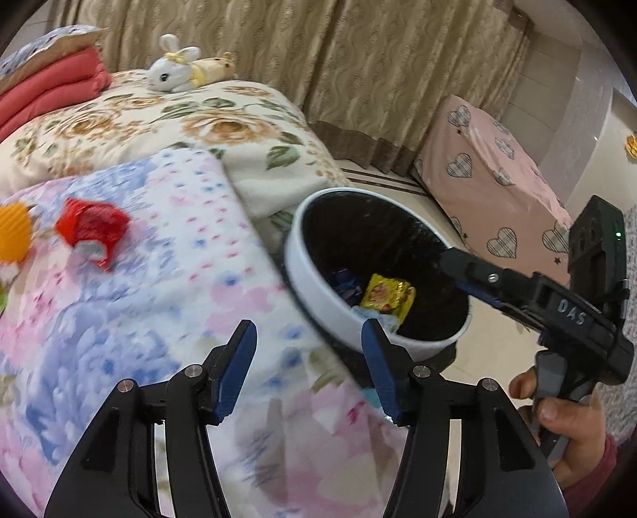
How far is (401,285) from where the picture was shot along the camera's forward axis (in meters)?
0.282

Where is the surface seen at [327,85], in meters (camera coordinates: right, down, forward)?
(0.125, -1.059, 1.195)

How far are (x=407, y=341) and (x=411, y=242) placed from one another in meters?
0.182

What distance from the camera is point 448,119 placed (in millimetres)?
1308

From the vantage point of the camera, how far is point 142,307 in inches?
6.09

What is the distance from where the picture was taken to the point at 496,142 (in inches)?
44.28

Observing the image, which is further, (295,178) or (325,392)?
(295,178)

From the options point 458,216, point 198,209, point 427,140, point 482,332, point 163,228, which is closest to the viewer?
point 163,228

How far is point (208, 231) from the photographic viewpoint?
224 mm

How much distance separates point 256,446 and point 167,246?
17.8 cm

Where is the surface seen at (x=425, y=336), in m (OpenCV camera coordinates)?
(0.135, 0.084, 0.247)

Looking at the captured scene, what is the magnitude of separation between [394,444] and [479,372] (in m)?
0.966

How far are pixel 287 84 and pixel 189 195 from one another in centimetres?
133.1

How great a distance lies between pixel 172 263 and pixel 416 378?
0.642ft

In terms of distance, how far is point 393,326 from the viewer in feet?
0.860

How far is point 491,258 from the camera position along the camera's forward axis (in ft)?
3.846

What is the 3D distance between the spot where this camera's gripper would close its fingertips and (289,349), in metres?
0.045

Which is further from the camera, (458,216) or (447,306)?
(458,216)

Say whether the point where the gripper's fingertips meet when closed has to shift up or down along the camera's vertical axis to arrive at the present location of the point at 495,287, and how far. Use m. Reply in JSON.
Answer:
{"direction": "up", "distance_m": 0.020}

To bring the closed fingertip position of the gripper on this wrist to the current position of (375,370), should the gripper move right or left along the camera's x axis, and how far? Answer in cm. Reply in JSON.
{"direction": "right", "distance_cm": 2.8}

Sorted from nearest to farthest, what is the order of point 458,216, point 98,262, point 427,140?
point 98,262 → point 458,216 → point 427,140

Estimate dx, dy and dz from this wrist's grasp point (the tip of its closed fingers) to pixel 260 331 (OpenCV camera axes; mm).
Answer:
(-33, 15, 39)

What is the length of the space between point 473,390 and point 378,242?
272 millimetres

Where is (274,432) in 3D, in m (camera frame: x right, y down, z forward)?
(-0.019, 0.105, 0.124)

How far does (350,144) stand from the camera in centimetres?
155.4

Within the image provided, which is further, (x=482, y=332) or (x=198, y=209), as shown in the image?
(x=482, y=332)

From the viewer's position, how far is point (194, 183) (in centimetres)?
27.0
